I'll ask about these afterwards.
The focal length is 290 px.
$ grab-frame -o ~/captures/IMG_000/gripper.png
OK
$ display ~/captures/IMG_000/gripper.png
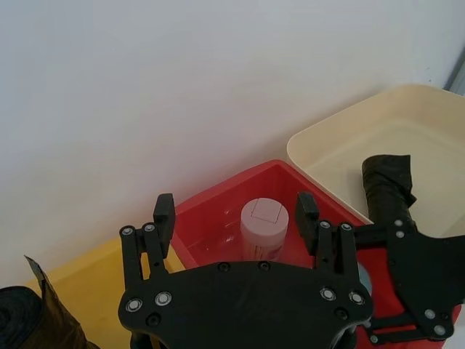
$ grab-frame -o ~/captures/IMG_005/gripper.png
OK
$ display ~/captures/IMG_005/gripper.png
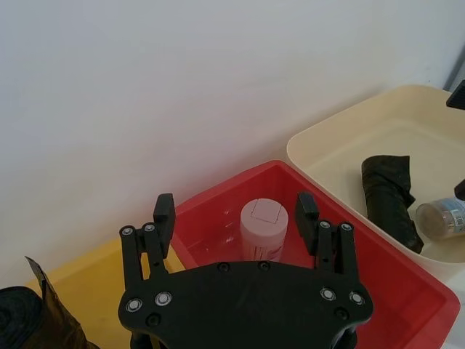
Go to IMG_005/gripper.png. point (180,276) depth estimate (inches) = 4.2
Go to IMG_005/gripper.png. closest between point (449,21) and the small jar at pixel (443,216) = small jar at pixel (443,216)
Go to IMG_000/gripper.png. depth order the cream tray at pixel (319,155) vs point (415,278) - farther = cream tray at pixel (319,155)
